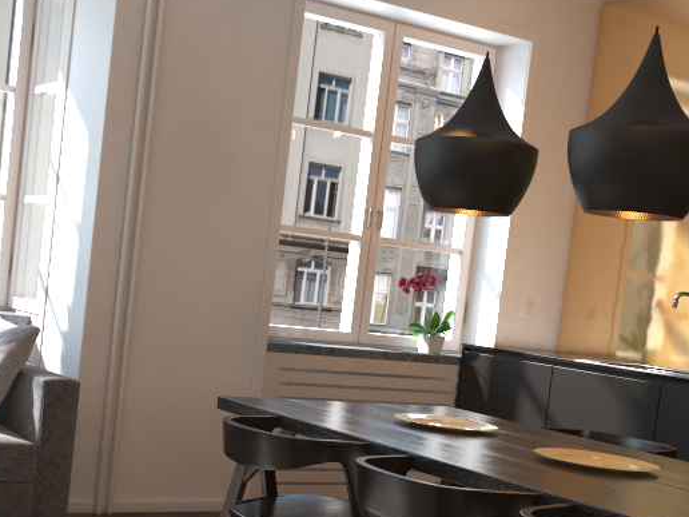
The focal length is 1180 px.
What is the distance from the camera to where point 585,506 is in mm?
2793

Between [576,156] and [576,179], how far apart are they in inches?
2.6

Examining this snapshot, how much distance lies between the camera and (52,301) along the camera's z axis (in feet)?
17.5

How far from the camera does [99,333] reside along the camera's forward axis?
506 centimetres

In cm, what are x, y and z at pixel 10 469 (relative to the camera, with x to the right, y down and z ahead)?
(-124, 78, 424)

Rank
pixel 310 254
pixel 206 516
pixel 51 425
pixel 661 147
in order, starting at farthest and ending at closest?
1. pixel 310 254
2. pixel 206 516
3. pixel 51 425
4. pixel 661 147

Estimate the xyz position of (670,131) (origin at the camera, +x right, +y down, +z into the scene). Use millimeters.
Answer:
(873, -336, 3336)

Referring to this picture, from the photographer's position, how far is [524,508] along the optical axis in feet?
9.50

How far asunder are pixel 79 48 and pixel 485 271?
98.5 inches

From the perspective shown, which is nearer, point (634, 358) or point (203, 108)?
point (203, 108)

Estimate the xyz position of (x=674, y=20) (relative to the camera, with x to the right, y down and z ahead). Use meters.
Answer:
(1.66, -1.19, 6.32)

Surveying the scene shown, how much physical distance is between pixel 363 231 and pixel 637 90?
2.79m

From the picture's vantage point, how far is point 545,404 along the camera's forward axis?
5.74 m

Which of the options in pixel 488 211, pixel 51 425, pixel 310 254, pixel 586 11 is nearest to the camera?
pixel 488 211

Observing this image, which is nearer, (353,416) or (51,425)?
(353,416)

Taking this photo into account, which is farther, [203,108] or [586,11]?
[586,11]

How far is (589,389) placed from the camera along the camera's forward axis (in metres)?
5.54

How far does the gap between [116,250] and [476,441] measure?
2038 mm

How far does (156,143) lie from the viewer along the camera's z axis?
5.19 meters

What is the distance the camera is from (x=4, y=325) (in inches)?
183

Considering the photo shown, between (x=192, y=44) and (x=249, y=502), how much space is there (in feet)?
7.66

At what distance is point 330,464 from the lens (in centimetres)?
581

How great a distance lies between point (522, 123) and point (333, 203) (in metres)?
47.8
